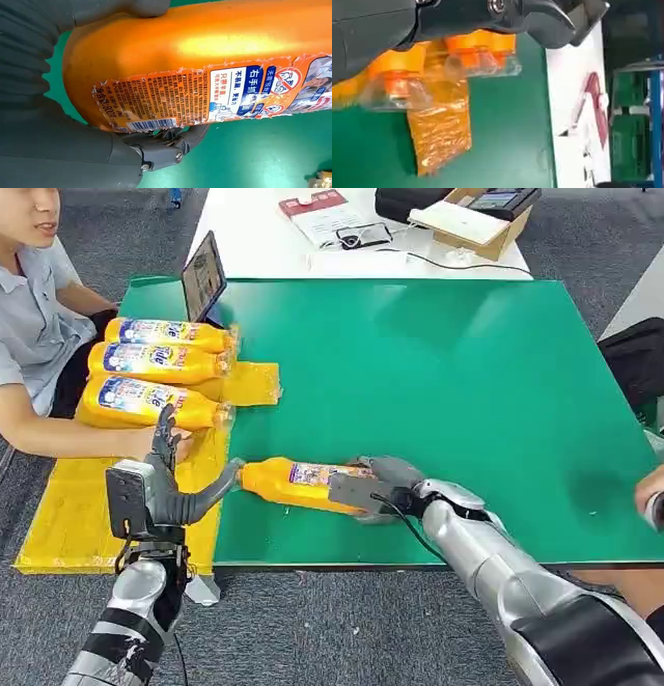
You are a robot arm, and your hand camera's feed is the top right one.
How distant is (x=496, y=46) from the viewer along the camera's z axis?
484 mm

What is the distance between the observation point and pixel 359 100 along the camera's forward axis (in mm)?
377

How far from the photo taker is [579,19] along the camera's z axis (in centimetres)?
64.9

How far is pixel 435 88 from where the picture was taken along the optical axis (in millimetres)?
472

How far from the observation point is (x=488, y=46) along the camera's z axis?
0.472m

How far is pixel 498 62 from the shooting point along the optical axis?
1.614 feet
